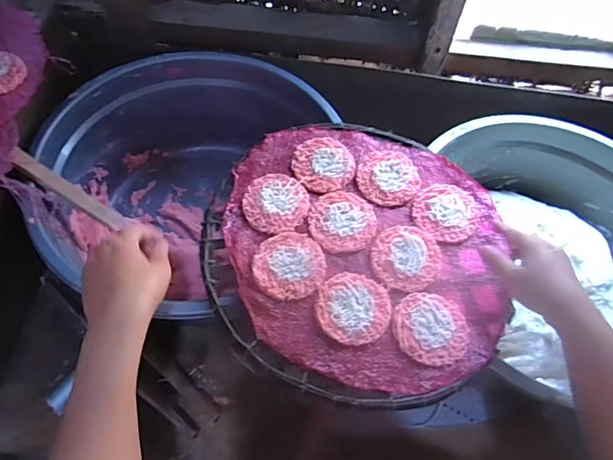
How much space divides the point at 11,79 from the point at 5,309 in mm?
289

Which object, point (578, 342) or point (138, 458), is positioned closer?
point (138, 458)

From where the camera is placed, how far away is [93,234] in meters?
0.627

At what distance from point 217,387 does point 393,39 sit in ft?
2.219

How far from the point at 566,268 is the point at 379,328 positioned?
0.187m

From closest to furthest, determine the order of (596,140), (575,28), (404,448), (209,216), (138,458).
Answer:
(138,458), (209,216), (404,448), (596,140), (575,28)

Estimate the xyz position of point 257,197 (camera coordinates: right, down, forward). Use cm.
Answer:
(-5.9, -3.9, 53.3)

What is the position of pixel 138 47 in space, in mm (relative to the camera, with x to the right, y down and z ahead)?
(-279, -304, 738)

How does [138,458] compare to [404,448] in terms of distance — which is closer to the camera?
[138,458]

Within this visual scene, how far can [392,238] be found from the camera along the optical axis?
1.724ft

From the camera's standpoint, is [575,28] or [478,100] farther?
[575,28]

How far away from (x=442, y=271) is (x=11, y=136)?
50.3 cm

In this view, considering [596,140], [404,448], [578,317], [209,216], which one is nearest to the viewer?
[578,317]

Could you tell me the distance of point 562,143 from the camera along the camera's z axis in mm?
680

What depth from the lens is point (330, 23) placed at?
841 mm

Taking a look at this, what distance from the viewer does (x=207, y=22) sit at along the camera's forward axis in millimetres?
768

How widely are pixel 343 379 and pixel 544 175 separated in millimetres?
503

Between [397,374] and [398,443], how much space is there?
0.614 ft

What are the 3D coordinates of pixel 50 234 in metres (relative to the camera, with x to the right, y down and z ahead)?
(-0.302, 0.005, 0.520)

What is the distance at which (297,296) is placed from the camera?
48.6cm

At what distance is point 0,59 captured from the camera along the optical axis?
52.8 cm

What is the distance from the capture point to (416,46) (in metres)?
0.829

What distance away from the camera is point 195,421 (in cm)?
57.4
